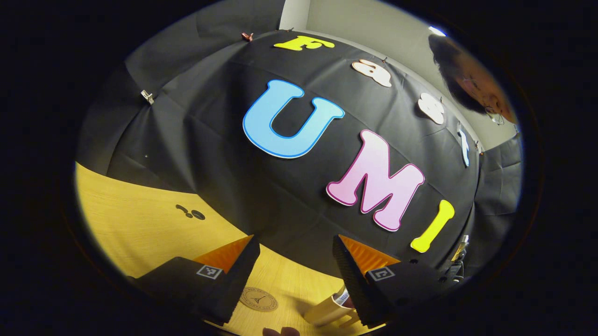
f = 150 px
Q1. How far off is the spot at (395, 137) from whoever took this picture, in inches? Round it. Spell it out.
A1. Twenty inches

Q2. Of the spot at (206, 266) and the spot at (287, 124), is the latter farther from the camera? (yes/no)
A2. Yes

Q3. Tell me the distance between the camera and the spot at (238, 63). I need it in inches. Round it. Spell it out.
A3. Twenty inches

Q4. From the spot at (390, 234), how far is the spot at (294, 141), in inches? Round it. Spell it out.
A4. Twenty-two inches

